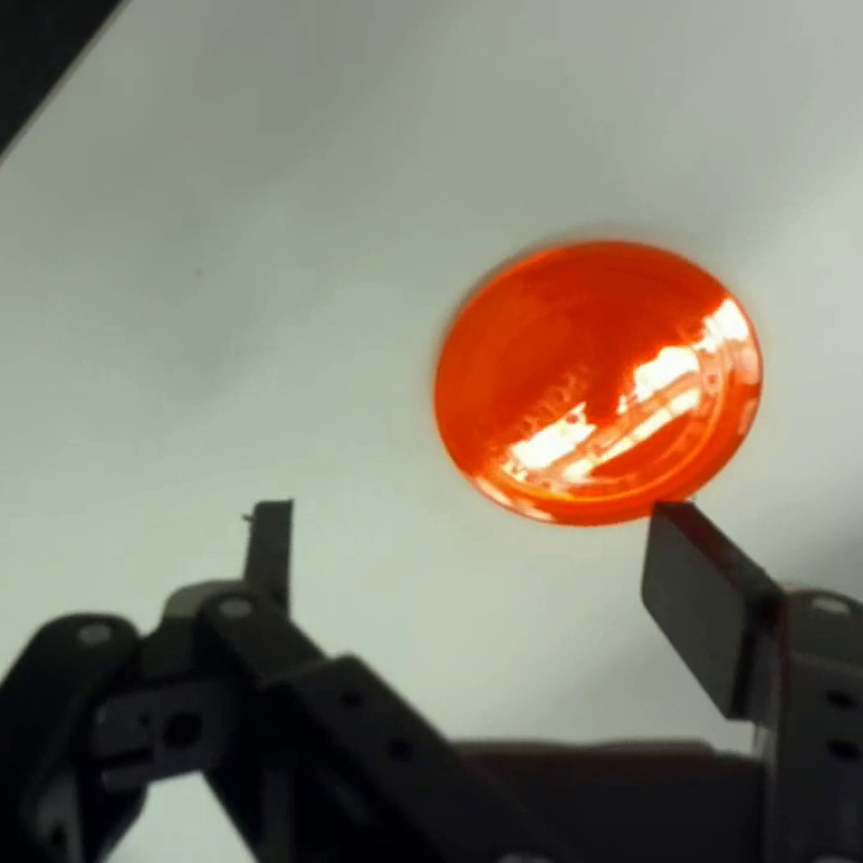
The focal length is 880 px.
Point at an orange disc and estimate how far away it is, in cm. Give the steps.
Pixel: (584, 360)
Opposite edges: (433, 384), (762, 384)
Size in pixels = 762 − 433 = 329 px
True size ≈ 7.0 cm
Distance = focal length × true size / size in pixels = 880 × 7.0 / 329 = 18.7 cm
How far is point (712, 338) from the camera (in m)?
0.186
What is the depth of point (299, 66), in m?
0.168
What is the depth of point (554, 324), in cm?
18.9
